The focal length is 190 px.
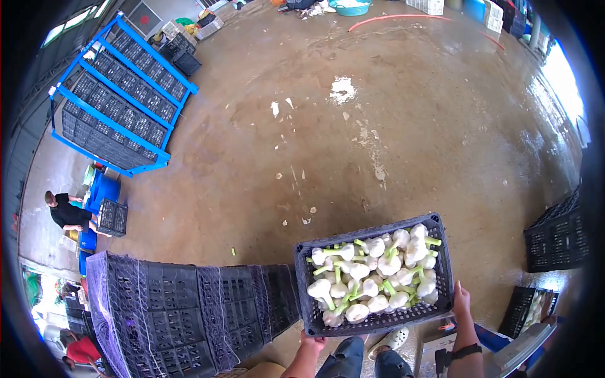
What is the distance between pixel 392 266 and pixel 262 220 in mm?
843

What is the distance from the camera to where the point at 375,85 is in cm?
127.3

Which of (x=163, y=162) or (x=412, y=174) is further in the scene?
(x=163, y=162)

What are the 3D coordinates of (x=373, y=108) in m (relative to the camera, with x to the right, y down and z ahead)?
(0.518, -0.577, 1.188)

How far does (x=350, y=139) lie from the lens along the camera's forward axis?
1159 millimetres

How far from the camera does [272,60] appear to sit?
1823 mm

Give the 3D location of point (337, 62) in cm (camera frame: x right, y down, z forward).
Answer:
(36.0, -121.5, 150.1)

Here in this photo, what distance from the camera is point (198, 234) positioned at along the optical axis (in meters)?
1.302

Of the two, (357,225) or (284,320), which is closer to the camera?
(284,320)

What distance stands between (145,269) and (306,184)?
37.82 inches

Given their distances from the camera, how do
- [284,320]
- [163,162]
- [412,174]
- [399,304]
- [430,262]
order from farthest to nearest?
1. [163,162]
2. [412,174]
3. [284,320]
4. [430,262]
5. [399,304]

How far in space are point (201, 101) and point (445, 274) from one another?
264.9 centimetres

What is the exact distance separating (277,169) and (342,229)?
56.0 centimetres

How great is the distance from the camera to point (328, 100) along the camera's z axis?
4.391 ft

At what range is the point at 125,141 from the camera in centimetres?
126.8

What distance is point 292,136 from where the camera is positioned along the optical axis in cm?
127.9

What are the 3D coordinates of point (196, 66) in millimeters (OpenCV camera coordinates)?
(-1765, -2143, 2457)

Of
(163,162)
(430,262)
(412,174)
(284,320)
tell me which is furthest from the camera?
(163,162)

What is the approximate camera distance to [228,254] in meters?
1.154

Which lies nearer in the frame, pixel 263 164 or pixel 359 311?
pixel 359 311

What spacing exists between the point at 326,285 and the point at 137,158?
7.411 ft

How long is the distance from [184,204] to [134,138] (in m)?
0.924

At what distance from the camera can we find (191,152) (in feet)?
5.434
